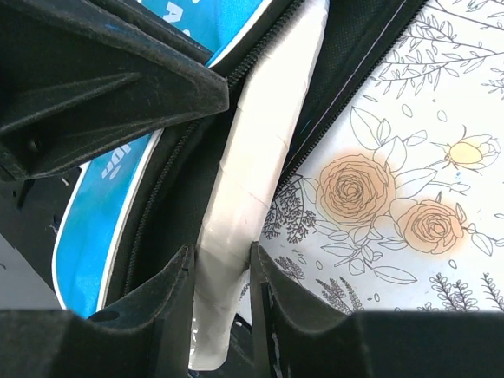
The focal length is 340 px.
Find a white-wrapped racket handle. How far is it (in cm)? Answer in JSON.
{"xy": [252, 172], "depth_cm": 14.0}
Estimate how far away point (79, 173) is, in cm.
29.1
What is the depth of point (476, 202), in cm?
15.8
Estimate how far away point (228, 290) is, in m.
0.150
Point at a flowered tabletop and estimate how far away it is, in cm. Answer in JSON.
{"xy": [400, 128], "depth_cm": 17.0}
